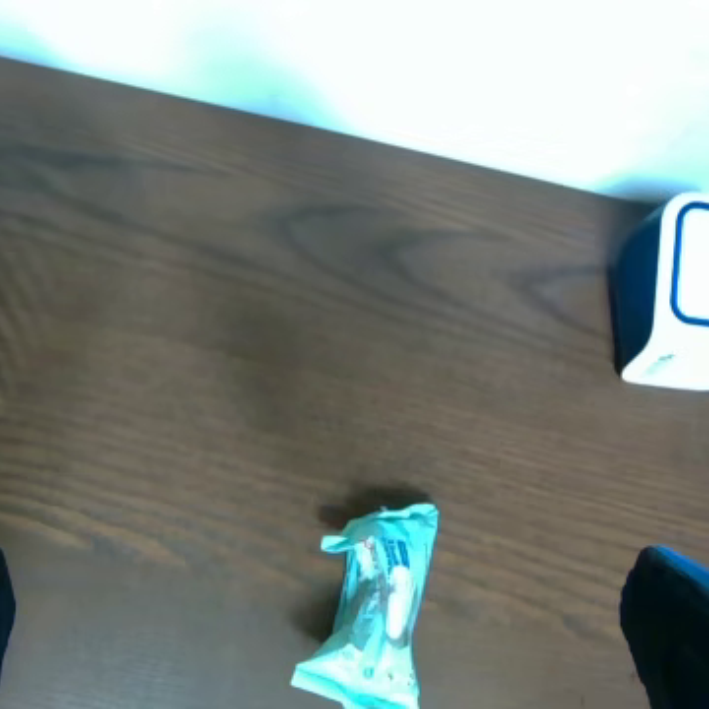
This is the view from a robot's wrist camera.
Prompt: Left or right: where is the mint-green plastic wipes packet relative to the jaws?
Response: Right.

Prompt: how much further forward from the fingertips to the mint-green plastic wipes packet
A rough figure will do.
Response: 0.17 meters.

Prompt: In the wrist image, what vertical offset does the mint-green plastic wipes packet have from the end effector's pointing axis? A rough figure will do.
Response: Down: 0.23 meters.

